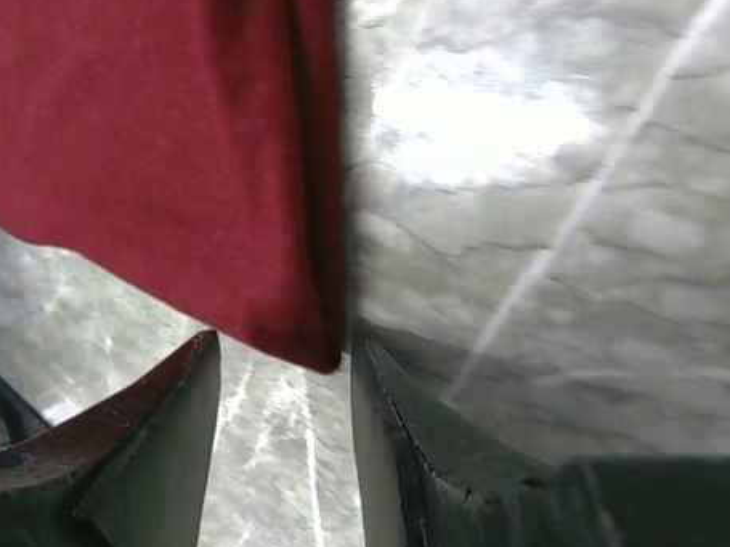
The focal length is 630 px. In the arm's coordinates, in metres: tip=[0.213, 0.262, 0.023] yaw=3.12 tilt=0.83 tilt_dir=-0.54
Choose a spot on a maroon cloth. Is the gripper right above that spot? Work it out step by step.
Maroon cloth: pixel (109, 64)
Spot straight below the gripper: (300, 338)
Error right in the image ≈ -0.066 m
Error up in the image ≈ 0.057 m
Image right, in the arm's axes = (cos(yaw), sin(yaw)) = (cos(3.12), sin(3.12)) = (-1.000, 0.022)
Image up, in the arm's axes = (-sin(yaw), cos(yaw)) = (-0.022, -1.000)
Move = error right · image right + error up · image up = -0.066 · (-1.000, 0.022) + 0.057 · (-0.022, -1.000) = (0.065, -0.058) m
Target = tip + move = (0.213, 0.262) + (0.065, -0.058) = (0.278, 0.204) m
Distance to move = √(0.065² + (-0.058)²) = 0.087 m
Lined up (within 0.02 m)? 0.087 ≥ 0.02, so no
